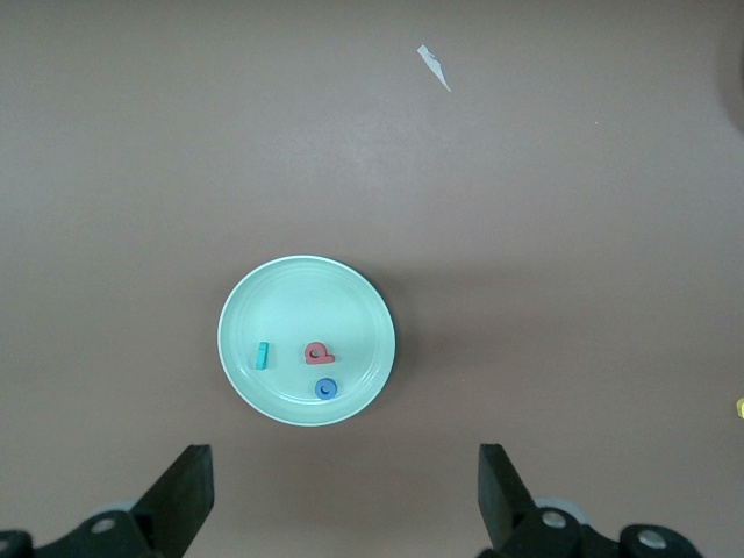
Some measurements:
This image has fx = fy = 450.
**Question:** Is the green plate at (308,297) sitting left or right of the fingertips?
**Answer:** Left.

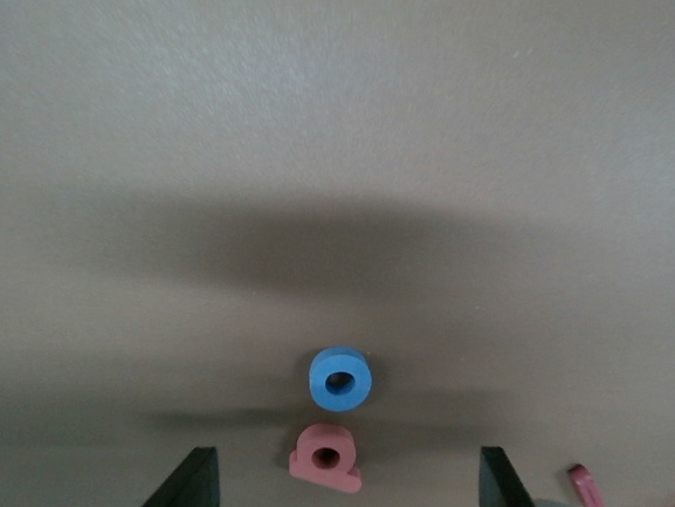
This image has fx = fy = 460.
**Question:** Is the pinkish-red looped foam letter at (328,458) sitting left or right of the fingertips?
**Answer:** Left.

